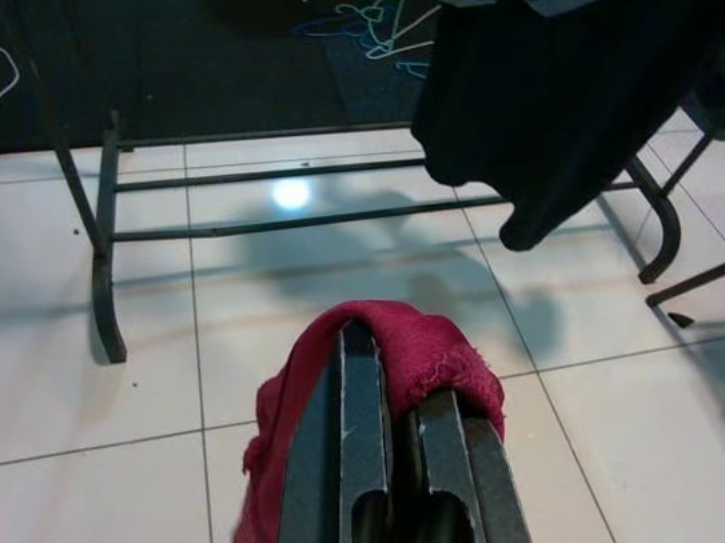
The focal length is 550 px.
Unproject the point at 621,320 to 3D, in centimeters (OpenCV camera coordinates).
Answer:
(50.5, 9.6, 107.5)

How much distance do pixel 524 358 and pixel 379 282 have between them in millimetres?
301

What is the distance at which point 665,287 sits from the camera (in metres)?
1.129

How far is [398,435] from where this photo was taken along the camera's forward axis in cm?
7.7

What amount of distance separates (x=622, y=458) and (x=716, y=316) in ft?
1.348

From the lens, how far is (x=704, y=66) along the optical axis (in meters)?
0.570

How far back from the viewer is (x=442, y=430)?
0.243 ft

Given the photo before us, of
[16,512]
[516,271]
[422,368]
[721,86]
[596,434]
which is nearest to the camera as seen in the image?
[422,368]

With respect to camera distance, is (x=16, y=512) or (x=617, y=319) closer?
(x=16, y=512)

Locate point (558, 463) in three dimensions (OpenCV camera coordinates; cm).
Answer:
(31.4, 30.9, 88.6)

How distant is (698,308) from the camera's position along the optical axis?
43.84 inches

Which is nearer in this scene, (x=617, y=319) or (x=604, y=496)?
(x=604, y=496)

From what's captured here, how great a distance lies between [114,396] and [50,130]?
0.433m

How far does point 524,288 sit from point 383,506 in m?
1.073

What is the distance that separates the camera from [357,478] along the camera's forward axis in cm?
6.8

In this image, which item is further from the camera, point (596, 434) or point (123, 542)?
point (596, 434)

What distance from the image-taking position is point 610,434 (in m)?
0.929

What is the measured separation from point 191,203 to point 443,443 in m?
1.120

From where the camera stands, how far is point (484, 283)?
109.1 centimetres

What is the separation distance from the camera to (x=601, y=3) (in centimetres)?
56.4

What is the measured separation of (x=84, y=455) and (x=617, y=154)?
0.864m

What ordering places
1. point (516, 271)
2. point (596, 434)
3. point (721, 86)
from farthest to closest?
point (516, 271), point (596, 434), point (721, 86)

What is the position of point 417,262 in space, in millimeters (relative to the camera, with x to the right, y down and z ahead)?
(108, -20, 1102)
